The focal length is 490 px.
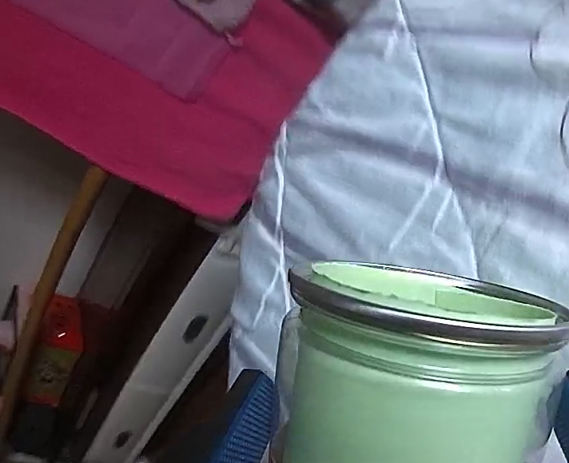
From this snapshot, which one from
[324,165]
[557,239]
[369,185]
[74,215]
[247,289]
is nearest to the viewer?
[557,239]

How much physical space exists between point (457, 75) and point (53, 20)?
81.3 centimetres

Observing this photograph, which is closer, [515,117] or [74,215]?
[515,117]

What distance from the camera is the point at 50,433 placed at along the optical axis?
1.494 metres

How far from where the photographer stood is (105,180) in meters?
0.973

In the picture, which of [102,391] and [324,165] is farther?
[102,391]

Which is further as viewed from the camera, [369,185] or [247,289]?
[247,289]

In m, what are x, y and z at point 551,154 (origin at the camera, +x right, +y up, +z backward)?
(0.094, 0.029, -0.156)

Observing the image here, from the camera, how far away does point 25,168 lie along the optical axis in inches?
48.47

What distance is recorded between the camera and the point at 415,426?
0.080 meters

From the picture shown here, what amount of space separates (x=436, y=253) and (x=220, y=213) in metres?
0.920

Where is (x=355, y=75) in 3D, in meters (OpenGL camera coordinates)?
(0.036, 0.085, -0.260)

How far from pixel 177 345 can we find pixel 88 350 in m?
0.302

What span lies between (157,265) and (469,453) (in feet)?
4.153

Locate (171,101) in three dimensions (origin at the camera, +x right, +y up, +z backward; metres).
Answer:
(-0.224, 0.242, -0.906)

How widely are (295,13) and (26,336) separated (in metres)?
1.029

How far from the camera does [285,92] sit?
946 millimetres

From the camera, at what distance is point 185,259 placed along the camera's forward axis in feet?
4.074

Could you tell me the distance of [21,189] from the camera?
1.263 meters

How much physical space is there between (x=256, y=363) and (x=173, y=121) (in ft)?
2.513

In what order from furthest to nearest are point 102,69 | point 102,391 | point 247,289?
point 102,391
point 102,69
point 247,289

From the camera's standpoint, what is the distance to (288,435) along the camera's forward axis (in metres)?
0.098

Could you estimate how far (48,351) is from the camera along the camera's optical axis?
1326 millimetres
